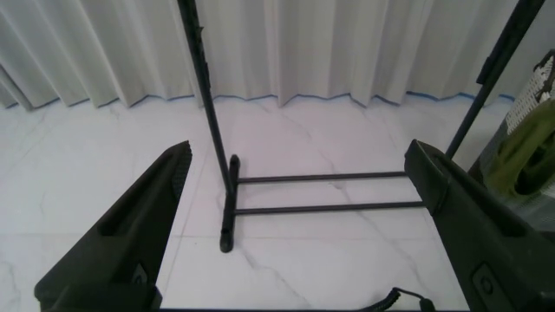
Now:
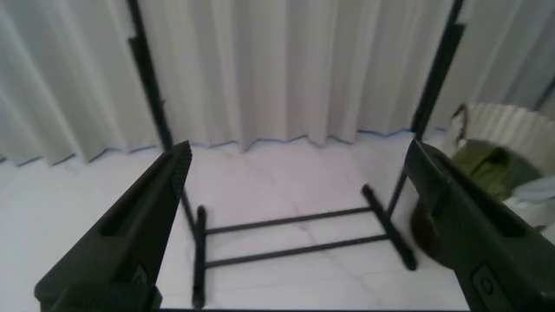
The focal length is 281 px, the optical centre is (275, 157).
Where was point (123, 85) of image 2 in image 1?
[164, 28]
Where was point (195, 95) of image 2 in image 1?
[235, 43]
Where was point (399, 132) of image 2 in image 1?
[455, 96]
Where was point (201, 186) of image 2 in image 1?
[236, 137]
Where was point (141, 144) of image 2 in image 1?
[180, 93]
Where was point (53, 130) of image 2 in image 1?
[99, 73]
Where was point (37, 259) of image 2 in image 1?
[83, 190]
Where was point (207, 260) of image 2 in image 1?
[237, 207]
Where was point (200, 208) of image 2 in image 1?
[233, 157]
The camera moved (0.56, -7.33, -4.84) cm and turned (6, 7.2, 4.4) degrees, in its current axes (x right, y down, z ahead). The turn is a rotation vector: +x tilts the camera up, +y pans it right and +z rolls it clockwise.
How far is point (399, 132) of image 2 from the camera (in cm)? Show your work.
In image 1: (455, 96)
Lens distortion: small
Without the rotation = (455, 96) rotated by (-6, -7.2, -4.4) degrees = (402, 118)
Disparity in y = 118 - 132 = -14 px
Pixels from centre = 118 - 157 = -39 px
Depth = (focal length * move down - pixels from centre * move ahead) / disparity = (281 * (-7.33) - (-39) * (-4.84)) / (-14) = (-2059.73 - 188.76) / (-14) = -2248.49 / (-14) = 160.6 cm
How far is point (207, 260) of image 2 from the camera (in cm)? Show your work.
In image 1: (237, 207)
Lens distortion: small
Without the rotation = (237, 207) rotated by (-6, -7.2, -4.4) degrees = (204, 244)
Disparity in y = 244 - 260 = -16 px
Pixels from centre = 244 - 157 = 87 px
Depth = (focal length * move down - pixels from centre * move ahead) / disparity = (281 * (-7.33) - 87 * (-4.84)) / (-16) = (-2059.73 - (-421.08)) / (-16) = -1638.65 / (-16) = 102.4 cm
